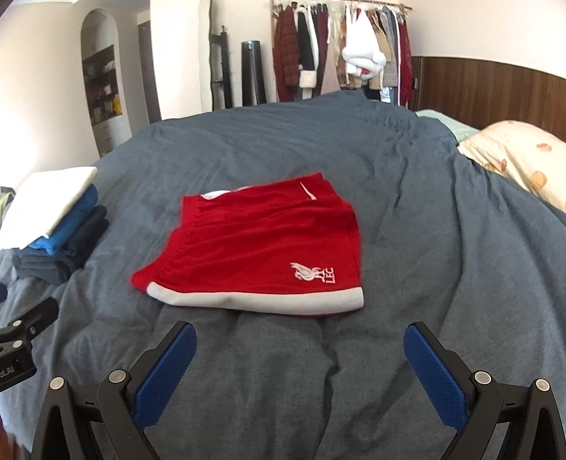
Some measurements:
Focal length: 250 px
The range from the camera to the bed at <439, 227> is 36.0 cm.
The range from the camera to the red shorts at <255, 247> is 34.1 cm.
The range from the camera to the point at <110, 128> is 294.8 cm.
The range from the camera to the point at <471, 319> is 19.1 cm.
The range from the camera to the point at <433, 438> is 11.9 cm.
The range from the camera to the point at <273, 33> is 142.1 cm.
